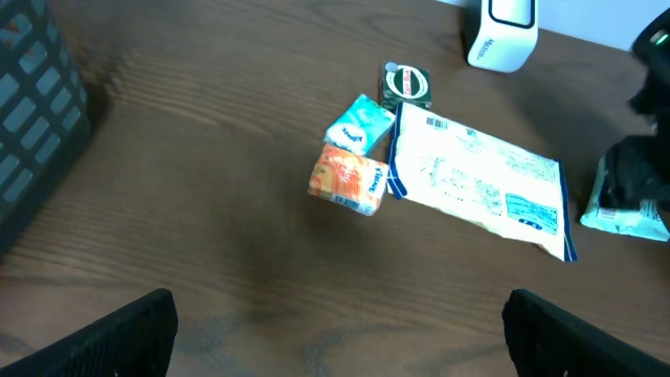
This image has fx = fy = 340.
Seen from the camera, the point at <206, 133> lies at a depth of 37.0 centimetres.
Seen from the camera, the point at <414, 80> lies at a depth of 43.3 centimetres.
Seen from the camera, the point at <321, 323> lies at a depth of 30.5 centimetres.
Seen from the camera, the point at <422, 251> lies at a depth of 35.6 centimetres.
